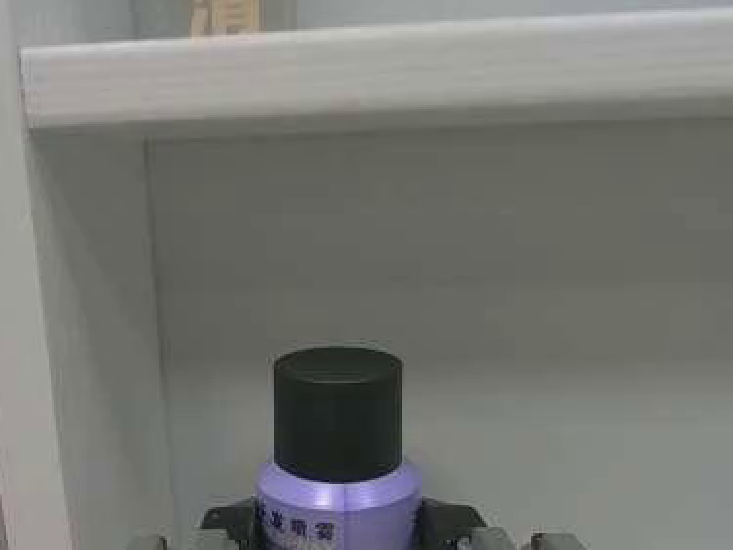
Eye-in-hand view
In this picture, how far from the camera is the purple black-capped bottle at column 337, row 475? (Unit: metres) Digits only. 0.202
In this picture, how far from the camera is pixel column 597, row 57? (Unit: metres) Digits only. 0.164
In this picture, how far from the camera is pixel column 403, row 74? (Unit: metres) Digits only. 0.165
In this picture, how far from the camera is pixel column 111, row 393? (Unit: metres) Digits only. 0.202
